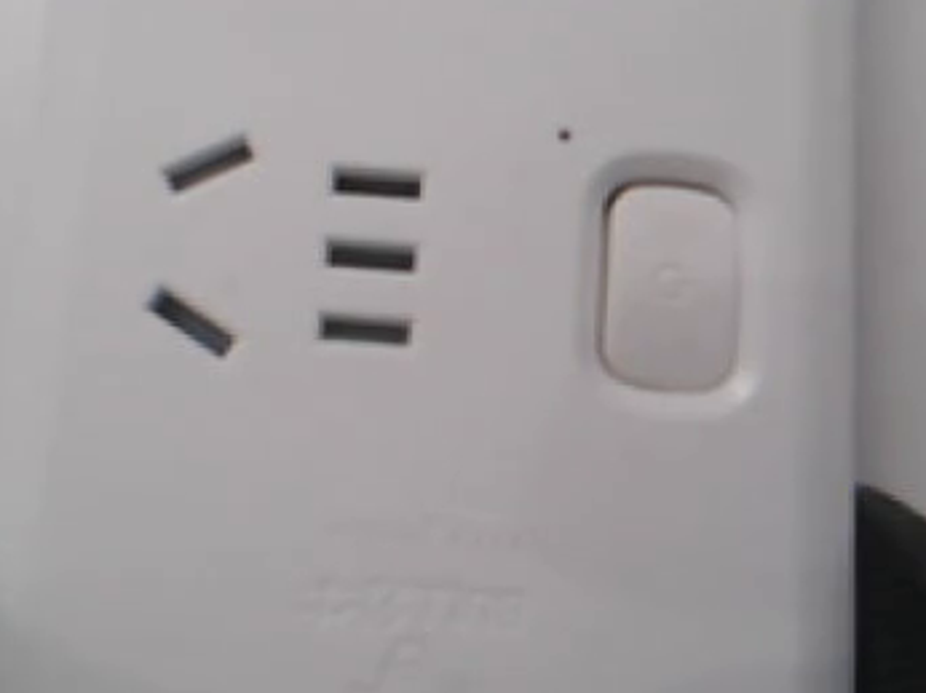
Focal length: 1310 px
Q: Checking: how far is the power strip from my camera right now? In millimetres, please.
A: around 104mm
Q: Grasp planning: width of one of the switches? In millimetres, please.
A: around 12mm
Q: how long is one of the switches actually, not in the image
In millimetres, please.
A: around 18mm
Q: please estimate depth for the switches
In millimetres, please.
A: around 109mm
